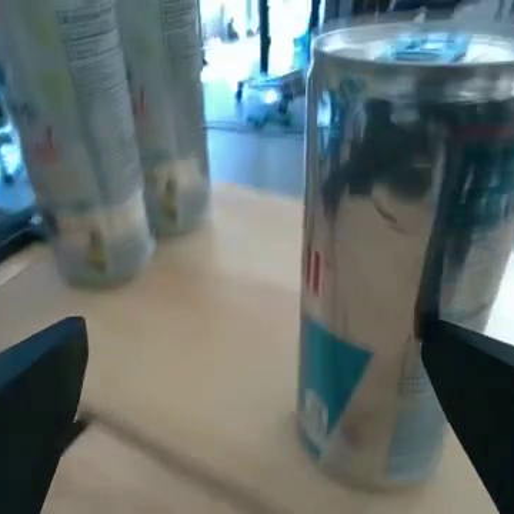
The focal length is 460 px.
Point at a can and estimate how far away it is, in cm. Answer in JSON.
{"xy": [50, 37], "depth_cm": 17.7}
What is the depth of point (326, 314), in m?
0.12
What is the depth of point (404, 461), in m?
0.14
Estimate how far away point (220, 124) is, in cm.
328.1
